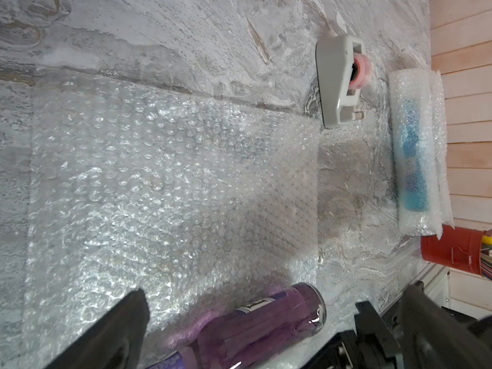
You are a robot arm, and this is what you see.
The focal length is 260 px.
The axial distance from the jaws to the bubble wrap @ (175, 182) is 14.3 cm.
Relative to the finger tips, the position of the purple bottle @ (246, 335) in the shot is lower.
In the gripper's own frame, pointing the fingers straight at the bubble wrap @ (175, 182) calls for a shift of 8.9 cm to the left and 4.8 cm down.
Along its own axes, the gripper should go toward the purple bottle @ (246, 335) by 2.4 cm to the left and 17.1 cm down.
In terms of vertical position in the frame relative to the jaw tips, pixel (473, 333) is further down.
